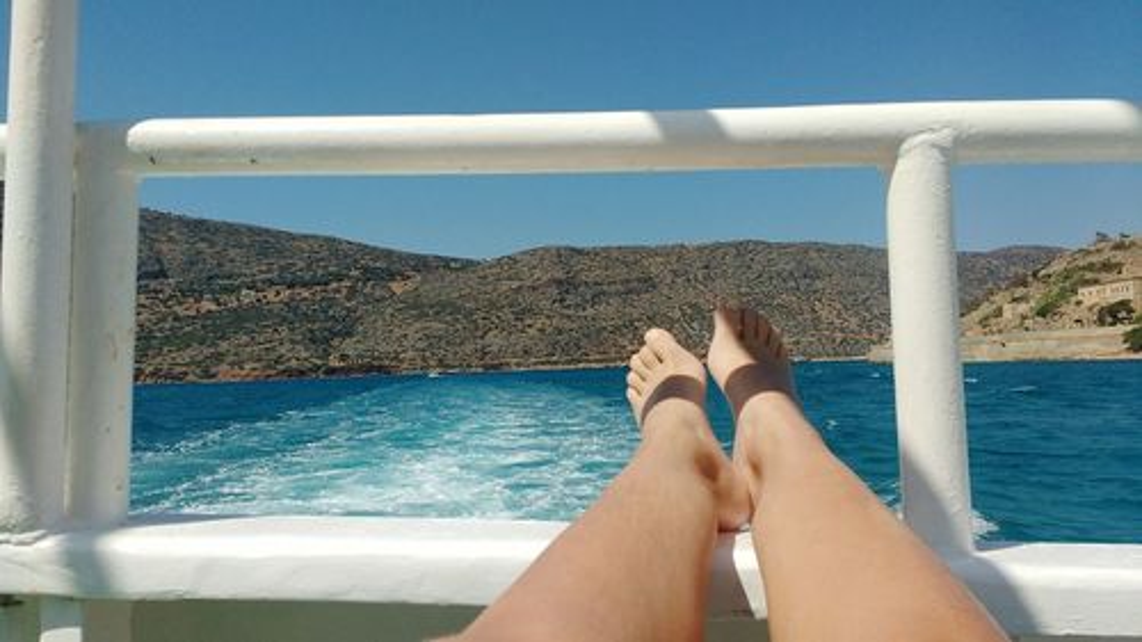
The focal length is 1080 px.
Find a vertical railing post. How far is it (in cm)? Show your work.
Pixel: (930, 341)
Edge pixels: (917, 135), (944, 551)
Size in the image = sqrt((944 - 917)**2 + (551 - 135)**2) = 417 px
True size ~ 45.0 cm
Depth = focal length * true size / size in the image = 1080 * 45.0 / 417 = 116.5 cm
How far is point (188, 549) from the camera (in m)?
1.191
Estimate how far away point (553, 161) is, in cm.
122.4
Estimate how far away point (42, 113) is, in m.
1.218
